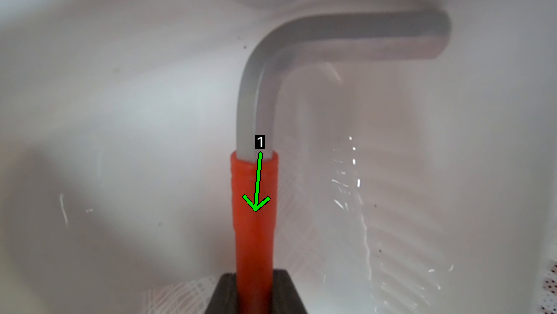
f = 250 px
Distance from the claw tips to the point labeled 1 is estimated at 4.2 cm.
